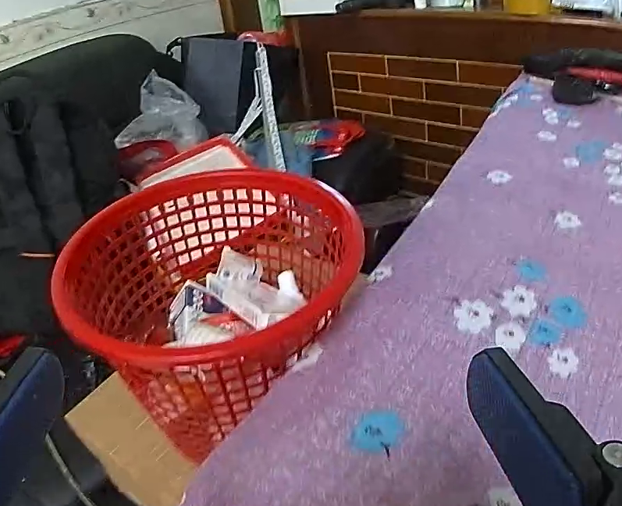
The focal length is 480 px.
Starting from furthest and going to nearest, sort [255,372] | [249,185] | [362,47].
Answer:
[362,47], [249,185], [255,372]

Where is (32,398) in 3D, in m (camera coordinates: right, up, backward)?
(-0.056, -0.032, -0.084)

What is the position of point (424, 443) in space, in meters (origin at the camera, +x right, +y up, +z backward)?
(0.052, -0.085, -0.199)

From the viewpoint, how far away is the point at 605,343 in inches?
9.20

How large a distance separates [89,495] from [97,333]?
49.5cm

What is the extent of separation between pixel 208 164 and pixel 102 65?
18.78 inches

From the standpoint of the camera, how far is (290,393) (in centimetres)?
23.8

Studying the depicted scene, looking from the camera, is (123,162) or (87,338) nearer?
(87,338)

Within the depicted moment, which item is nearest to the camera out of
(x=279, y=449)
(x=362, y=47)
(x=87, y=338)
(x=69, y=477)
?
(x=279, y=449)

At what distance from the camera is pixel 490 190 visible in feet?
1.28

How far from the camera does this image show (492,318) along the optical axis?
0.868ft

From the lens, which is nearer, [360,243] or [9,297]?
[360,243]

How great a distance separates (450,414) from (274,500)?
0.09m

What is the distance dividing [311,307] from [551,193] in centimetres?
25.9

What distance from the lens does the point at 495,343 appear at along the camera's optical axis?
0.25m

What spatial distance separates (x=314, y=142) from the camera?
1119 millimetres

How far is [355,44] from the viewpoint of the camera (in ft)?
3.77

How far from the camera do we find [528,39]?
852 mm

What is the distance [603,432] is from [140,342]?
0.35m

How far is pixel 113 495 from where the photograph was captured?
60.5cm

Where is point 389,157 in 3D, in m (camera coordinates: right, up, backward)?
(0.198, 0.234, -1.165)

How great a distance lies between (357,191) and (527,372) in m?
0.86

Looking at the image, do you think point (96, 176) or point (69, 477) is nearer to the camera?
point (69, 477)
